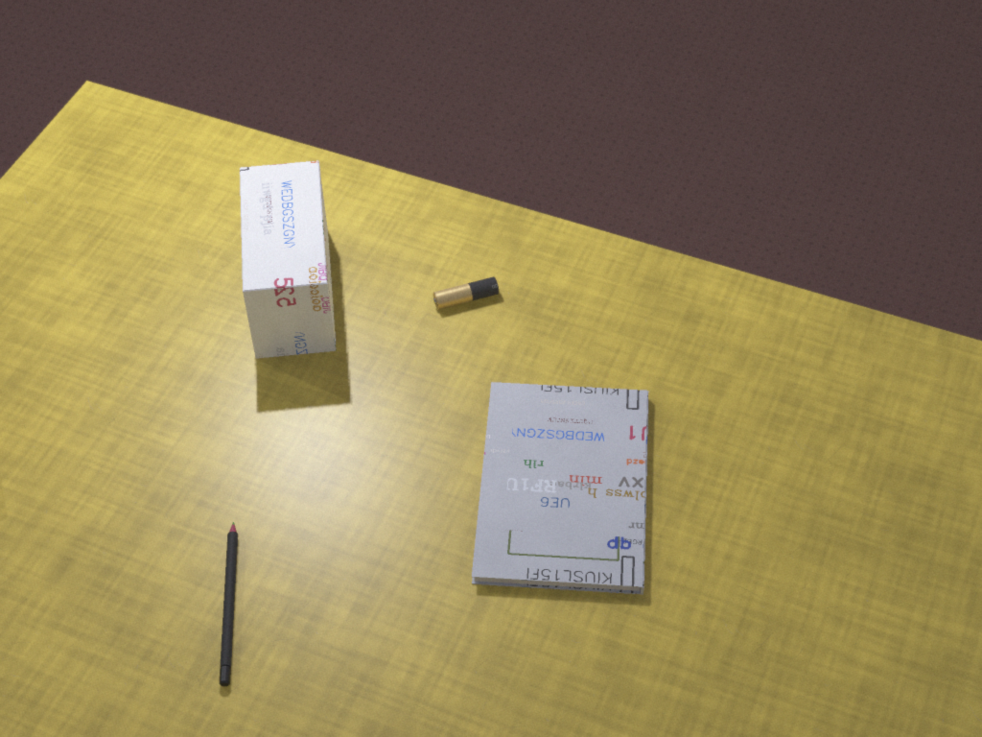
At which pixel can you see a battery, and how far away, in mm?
(465, 293), 1269 mm

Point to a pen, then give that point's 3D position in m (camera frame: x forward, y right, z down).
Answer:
[228,607], at (1.097, -0.176, 0.161)

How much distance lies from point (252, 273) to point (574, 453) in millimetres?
270

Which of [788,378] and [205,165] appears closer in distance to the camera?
[788,378]

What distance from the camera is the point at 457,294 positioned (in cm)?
126.8

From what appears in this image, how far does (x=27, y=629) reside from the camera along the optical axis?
1.098 m

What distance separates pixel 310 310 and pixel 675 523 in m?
0.311

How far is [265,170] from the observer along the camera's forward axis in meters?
1.267

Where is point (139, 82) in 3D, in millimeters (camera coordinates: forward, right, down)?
(2588, -557, -453)

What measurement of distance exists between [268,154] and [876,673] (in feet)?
2.188

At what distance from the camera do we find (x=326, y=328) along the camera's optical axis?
122.8 centimetres

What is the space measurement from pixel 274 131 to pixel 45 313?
1271 millimetres

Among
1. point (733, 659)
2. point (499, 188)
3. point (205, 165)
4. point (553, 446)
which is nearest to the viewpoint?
point (733, 659)

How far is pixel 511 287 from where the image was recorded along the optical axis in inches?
50.77

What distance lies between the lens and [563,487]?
45.42 inches

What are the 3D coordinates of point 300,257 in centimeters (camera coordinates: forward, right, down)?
(120.7, -14.1, -8.2)

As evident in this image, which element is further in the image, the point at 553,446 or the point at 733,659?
the point at 553,446

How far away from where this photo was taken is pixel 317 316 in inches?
47.90

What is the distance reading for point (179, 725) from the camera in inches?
41.37
